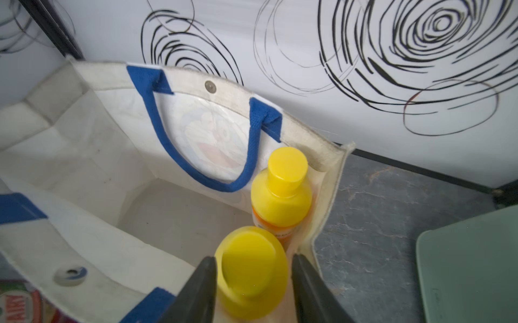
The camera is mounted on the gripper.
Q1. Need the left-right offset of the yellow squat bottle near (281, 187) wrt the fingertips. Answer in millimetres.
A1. Maybe 19 mm to the right.

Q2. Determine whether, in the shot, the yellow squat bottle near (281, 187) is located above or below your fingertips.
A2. The yellow squat bottle near (281, 187) appears above the fingertips in the shot.

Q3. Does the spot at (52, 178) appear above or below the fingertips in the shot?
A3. The spot at (52, 178) appears above the fingertips in the shot.

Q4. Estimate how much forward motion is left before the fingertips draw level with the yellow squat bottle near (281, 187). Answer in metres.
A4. I'd say 0.045 m.

